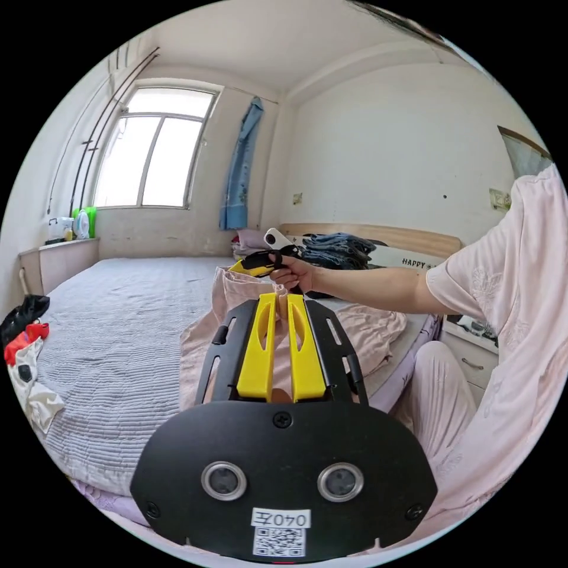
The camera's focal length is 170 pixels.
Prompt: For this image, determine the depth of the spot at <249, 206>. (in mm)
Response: 2268 mm

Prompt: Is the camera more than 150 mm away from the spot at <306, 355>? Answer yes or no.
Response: No

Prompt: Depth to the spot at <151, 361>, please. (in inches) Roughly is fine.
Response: 14 in

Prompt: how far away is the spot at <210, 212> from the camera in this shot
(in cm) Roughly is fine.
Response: 205 cm

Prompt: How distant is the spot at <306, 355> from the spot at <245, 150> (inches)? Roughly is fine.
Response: 111 in

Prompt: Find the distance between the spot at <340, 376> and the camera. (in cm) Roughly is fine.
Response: 7 cm

